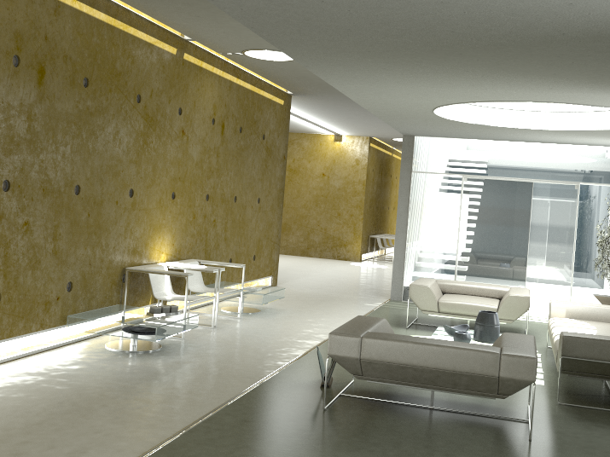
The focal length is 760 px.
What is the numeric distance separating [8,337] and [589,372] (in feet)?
15.8

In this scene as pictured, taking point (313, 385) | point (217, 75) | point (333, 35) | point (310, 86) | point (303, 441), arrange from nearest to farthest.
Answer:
point (303, 441), point (333, 35), point (313, 385), point (217, 75), point (310, 86)

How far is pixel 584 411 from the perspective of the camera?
6.08 meters

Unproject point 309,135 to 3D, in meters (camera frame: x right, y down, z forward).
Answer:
(0.12, -2.49, 20.10)

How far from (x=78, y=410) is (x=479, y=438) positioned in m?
2.70

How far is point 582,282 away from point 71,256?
525 inches

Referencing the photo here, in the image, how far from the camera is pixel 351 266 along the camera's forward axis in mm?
18255

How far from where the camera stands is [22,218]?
6345 mm

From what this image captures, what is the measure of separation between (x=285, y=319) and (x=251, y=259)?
234 centimetres

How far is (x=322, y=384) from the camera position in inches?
246

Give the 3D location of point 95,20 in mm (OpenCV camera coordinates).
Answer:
(-1963, -1953, 7067)

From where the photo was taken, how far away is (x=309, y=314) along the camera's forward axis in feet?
33.4

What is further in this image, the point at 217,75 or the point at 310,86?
the point at 310,86

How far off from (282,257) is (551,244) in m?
8.85

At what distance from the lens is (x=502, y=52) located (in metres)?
5.40

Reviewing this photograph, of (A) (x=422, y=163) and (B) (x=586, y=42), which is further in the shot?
(A) (x=422, y=163)

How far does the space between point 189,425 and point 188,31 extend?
4932 millimetres

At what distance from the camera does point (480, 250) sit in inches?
468

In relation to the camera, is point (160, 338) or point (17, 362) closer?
point (17, 362)

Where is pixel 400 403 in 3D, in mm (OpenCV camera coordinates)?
(744, 1360, 5921)

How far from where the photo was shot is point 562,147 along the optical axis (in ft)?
37.9

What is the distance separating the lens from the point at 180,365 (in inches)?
263

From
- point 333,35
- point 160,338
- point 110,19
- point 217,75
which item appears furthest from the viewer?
point 217,75
